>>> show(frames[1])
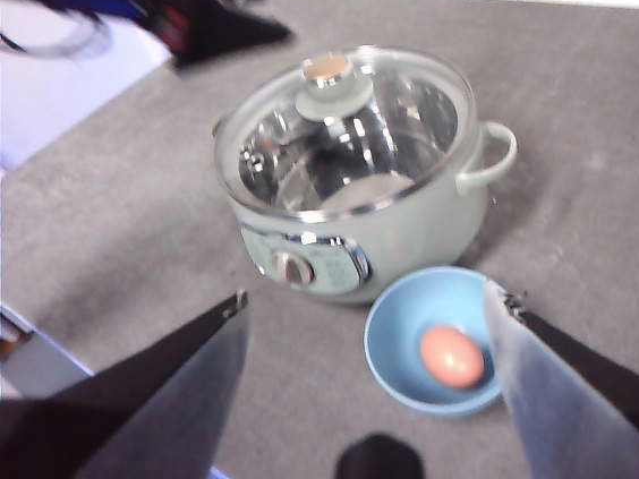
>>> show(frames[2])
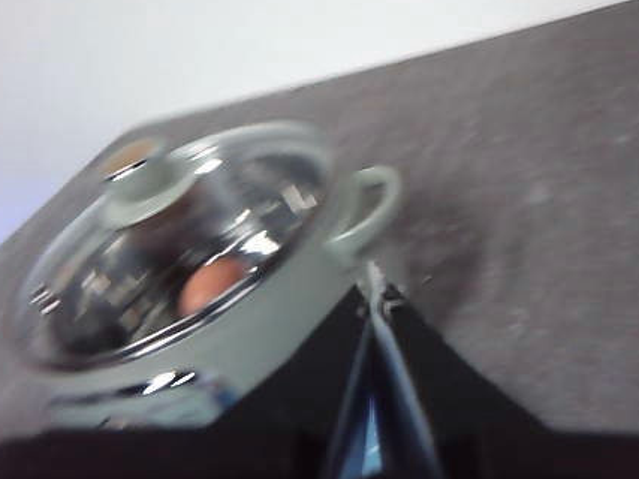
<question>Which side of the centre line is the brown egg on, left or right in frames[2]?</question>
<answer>Left</answer>
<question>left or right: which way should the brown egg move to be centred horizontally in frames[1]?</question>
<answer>Left</answer>
